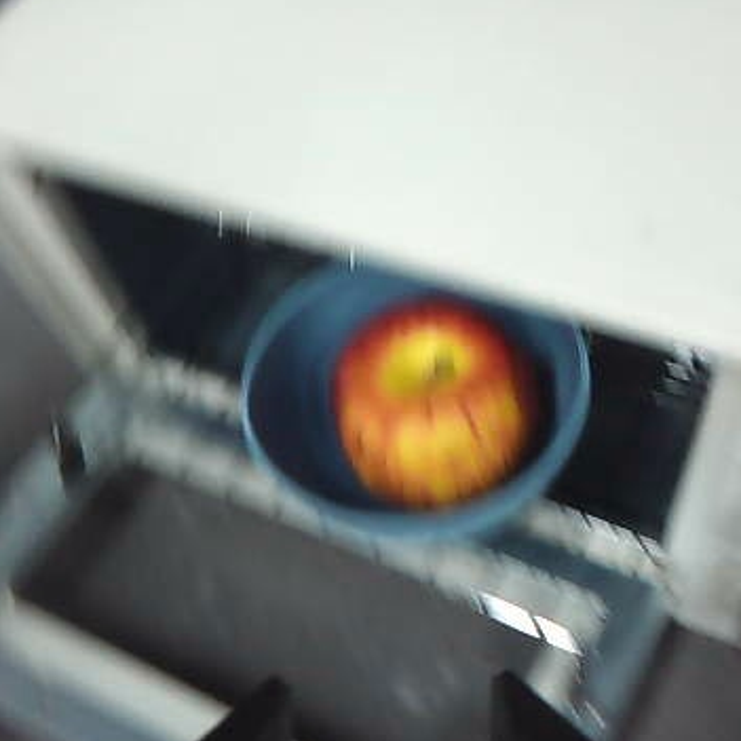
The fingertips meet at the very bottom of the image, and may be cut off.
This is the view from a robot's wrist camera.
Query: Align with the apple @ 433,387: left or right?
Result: right
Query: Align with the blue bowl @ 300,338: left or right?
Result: left
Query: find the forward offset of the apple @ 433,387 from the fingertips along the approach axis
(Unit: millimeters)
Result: 198
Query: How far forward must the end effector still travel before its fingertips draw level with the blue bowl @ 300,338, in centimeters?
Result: 23.5
